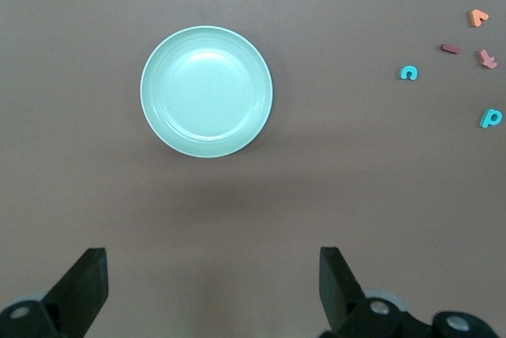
Input: teleop here, will the green plate seen at (206, 81) fit between the pads at 42 centimeters open?
A. Yes
B. No
Output: A.
Input: The green plate seen at (206, 81) — depth?
A. 55.2 centimeters
B. 33.0 centimeters
Output: A.
